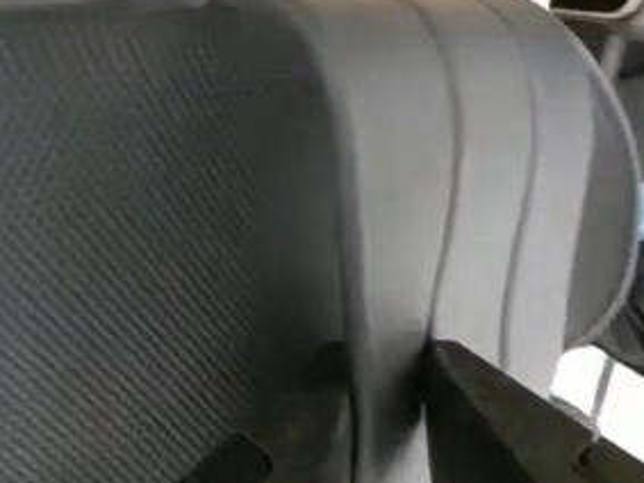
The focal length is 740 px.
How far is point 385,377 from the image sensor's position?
96 mm

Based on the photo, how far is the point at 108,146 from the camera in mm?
105

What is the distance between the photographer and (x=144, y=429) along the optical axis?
11.3 cm

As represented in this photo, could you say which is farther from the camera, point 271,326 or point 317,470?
point 271,326

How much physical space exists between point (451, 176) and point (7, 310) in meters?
0.07

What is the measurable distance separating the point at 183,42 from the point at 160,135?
1.4cm

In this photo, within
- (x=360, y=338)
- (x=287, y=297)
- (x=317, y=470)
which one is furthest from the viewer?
(x=287, y=297)

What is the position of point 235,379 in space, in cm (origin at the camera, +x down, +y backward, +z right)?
(2.2, -11.5, -1.4)

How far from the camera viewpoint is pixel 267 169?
10.8 cm

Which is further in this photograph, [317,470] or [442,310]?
[442,310]

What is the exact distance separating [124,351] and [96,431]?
0.52 inches

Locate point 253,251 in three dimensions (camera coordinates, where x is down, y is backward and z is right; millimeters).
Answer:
(2, -110, -10)

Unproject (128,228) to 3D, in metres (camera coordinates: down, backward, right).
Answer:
(-0.002, -0.106, -0.028)

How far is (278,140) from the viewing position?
10.7cm

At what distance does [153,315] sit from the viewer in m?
0.11

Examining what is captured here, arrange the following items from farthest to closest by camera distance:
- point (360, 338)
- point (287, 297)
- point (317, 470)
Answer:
point (287, 297), point (360, 338), point (317, 470)

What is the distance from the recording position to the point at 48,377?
10.7 cm

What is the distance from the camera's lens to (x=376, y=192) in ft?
0.30

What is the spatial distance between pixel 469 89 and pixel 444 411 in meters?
0.05

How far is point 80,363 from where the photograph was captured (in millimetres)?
108

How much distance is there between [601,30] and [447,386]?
0.478ft

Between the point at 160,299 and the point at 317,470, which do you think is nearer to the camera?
the point at 317,470
